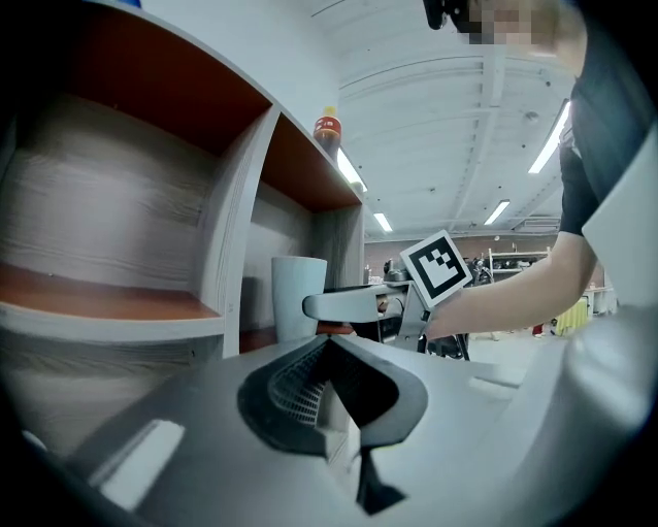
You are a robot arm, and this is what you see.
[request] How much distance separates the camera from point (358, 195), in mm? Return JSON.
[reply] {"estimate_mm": 306}
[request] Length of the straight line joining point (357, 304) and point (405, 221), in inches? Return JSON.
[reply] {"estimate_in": 179}
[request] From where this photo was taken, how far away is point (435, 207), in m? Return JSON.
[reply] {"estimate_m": 3.10}
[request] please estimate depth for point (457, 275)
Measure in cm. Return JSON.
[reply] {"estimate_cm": 13}
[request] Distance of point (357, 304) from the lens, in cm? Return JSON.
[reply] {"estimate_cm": 15}
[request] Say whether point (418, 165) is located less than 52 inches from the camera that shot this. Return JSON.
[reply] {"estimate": false}
